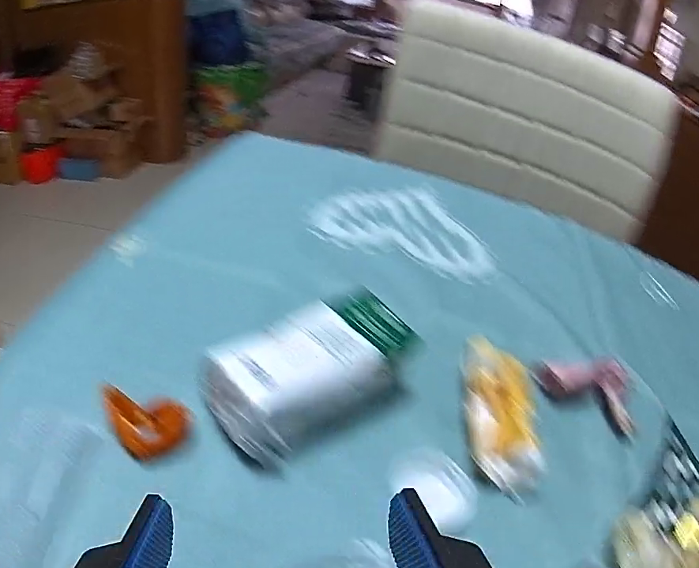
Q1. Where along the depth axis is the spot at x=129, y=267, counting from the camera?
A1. 333 mm

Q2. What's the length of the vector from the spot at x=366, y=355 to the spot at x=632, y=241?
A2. 569 mm

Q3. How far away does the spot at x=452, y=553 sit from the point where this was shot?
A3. 83 mm

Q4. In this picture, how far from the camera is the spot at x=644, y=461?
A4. 268 mm

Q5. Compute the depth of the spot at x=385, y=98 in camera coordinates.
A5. 632 mm

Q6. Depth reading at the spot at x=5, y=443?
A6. 201 mm

